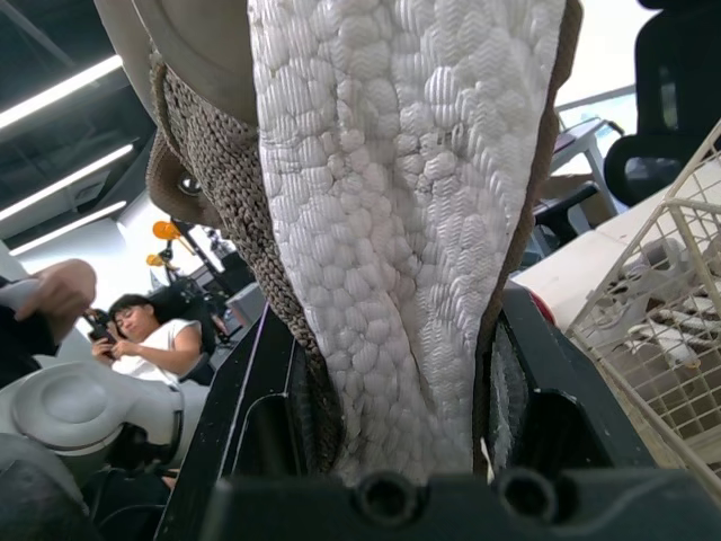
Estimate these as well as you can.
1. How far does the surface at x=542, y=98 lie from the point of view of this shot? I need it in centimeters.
6.1 centimeters.
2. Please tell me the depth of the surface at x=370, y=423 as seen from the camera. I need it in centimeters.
7.4 centimeters.
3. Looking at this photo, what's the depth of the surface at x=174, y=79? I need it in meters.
0.065 meters.
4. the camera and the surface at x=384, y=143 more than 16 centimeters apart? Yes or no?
No.
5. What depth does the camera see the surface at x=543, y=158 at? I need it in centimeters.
6.5 centimeters.
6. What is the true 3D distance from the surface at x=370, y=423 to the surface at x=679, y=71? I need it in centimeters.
115.5 centimeters.
